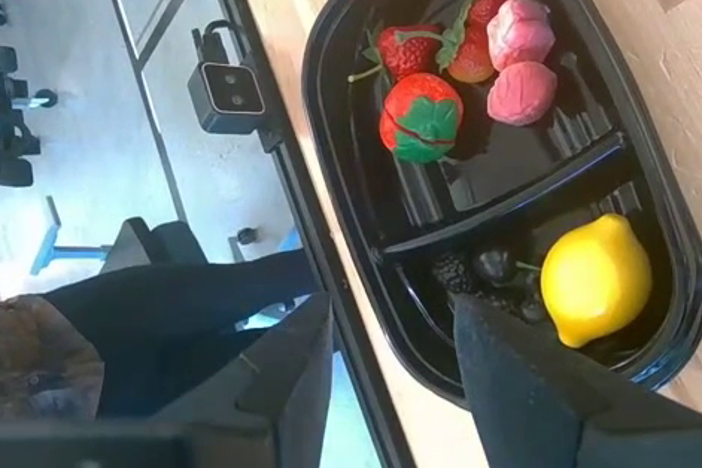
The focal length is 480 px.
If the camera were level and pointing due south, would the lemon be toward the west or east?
west

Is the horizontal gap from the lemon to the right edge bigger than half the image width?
no

